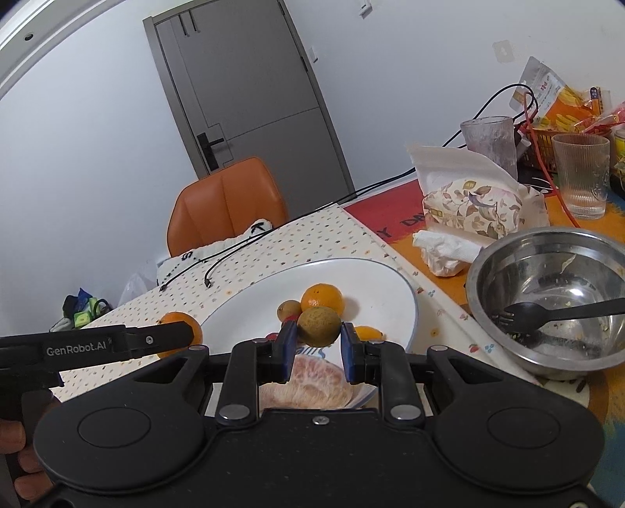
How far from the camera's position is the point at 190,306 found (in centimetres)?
42.2

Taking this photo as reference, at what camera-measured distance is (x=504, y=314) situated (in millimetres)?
186

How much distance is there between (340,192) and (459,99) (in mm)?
1224

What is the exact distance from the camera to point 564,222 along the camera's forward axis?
0.262m

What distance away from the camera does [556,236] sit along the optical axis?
18.4 cm

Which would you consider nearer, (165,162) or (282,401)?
(282,401)

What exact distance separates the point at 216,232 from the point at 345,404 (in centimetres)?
91.6

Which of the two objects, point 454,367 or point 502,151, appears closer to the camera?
point 454,367

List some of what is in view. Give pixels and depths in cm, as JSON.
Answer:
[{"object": "brownish-green fruit", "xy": [318, 326], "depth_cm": 13.3}, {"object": "tissue pack", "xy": [468, 207], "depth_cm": 28.0}, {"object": "black fork", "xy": [547, 313], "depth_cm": 16.6}]

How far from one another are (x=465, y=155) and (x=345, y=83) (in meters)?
1.266

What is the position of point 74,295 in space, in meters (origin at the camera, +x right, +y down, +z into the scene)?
(-1.772, 0.269, 1.526)

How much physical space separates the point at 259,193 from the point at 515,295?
0.813 m

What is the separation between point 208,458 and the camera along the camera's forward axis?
4.1cm

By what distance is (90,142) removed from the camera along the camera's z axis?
4.224 ft

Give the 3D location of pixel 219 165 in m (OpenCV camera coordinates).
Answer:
(-0.605, -0.550, 1.605)

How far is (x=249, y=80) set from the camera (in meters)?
1.479

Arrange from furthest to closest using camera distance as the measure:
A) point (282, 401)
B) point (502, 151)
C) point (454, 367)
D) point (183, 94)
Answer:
point (183, 94), point (502, 151), point (282, 401), point (454, 367)

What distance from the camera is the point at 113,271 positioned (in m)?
1.592
